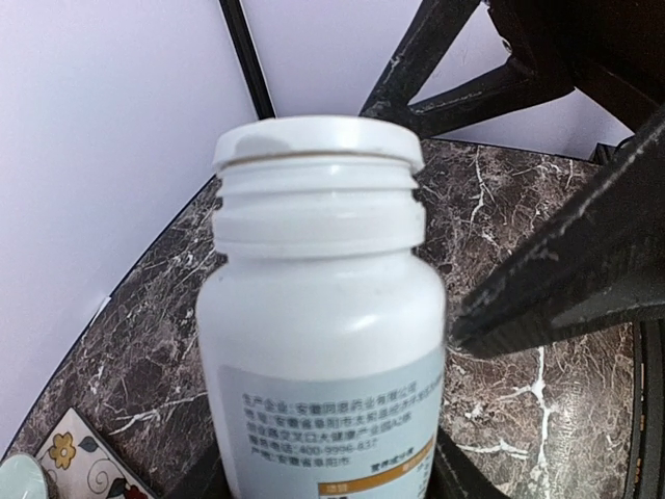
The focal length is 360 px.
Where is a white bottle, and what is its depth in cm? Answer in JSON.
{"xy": [319, 316], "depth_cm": 4.9}
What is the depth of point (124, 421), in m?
0.349
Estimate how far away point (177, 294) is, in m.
0.475
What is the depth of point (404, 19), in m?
0.533
